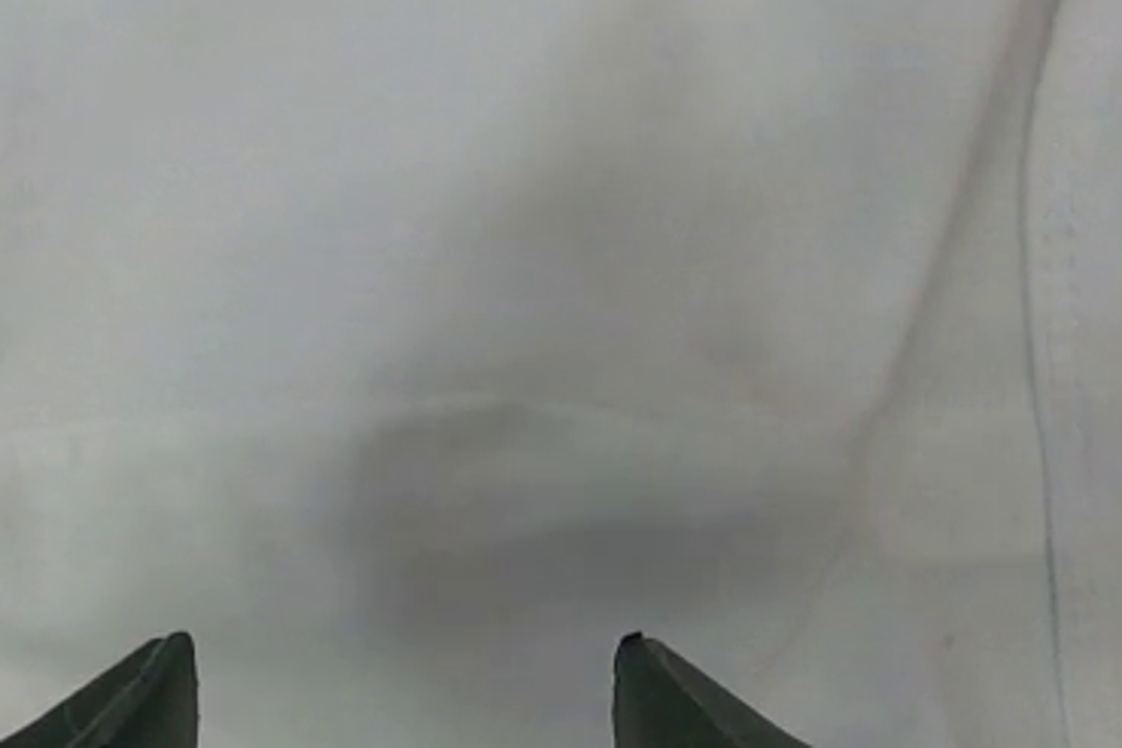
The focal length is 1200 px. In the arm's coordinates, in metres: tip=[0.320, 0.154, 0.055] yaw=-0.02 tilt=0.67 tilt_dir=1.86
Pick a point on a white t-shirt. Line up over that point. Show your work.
White t-shirt: at (393, 235)
Where the gripper would land: (473, 571)
Error right in the image ≈ -0.013 m
Error up in the image ≈ 0.053 m
Image right, in the arm's axes = (cos(yaw), sin(yaw)) = (cos(-0.02), sin(-0.02)) = (1.000, -0.020)
Image up, in the arm's axes = (-sin(yaw), cos(yaw)) = (0.020, 1.000)
Move = error right × image right + error up × image up = -0.013 × (1.000, -0.020) + 0.053 × (0.020, 1.000) = (-0.012, 0.053) m
New position = tip + move = (0.320, 0.154) + (-0.012, 0.053) = (0.308, 0.207) m
Length of the move = √((-0.012)² + 0.053²) = 0.054 m
Lined up before the move (within 0.02 m)? 0.054 ≥ 0.02, so no
